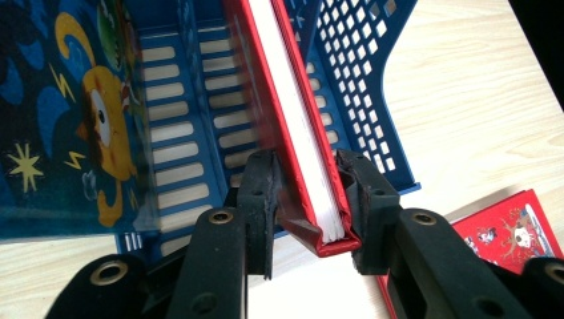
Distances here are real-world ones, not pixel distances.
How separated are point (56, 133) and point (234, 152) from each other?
202mm

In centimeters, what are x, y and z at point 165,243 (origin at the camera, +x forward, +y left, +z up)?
(28.8, 11.6, -8.5)

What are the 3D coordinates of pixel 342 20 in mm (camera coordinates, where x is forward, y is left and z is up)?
(310, -66, 149)

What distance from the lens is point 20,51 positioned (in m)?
0.113

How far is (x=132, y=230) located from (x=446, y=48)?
47.4 cm

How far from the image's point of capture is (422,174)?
0.372 metres

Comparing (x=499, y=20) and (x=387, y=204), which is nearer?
(x=387, y=204)

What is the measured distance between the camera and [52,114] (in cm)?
12.7

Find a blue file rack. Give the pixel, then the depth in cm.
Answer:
(353, 60), 32.2 cm

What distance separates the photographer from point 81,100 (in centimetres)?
15.8

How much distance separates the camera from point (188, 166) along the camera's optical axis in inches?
12.21

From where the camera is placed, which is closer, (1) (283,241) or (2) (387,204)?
(2) (387,204)

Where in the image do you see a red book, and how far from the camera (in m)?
(293,100), 0.094 m

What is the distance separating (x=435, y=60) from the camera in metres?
0.422

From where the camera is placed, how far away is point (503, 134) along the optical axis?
417mm

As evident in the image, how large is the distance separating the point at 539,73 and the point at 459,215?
0.973 ft

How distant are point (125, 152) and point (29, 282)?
0.164 meters

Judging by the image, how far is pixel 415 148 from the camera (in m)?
0.379
